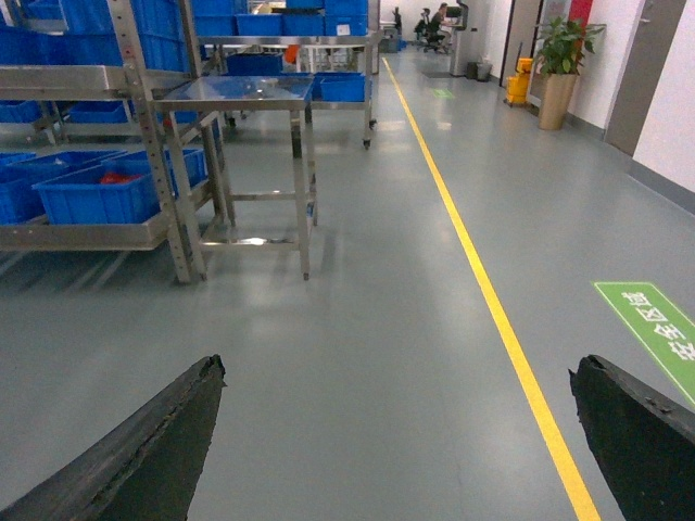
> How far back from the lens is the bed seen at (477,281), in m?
I don't see the bed anywhere in the frame.
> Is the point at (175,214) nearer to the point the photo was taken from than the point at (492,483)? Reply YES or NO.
NO.
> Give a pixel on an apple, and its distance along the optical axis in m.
I don't see an apple.
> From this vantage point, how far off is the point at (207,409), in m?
0.1 m.
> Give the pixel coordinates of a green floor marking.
(652,326)
